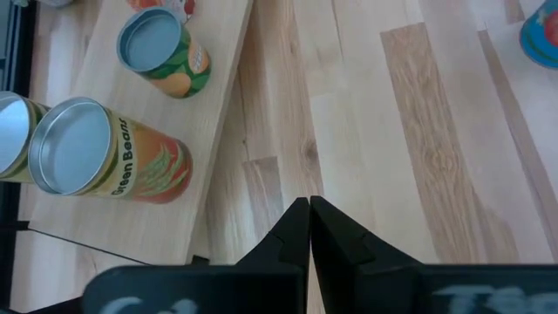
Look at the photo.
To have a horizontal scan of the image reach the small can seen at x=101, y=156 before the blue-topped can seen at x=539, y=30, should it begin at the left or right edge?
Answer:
Left.
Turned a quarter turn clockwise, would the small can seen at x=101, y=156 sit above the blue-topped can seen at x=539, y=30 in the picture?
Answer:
Yes.
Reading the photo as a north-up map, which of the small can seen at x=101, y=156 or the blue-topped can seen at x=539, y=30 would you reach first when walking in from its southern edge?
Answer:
The small can.
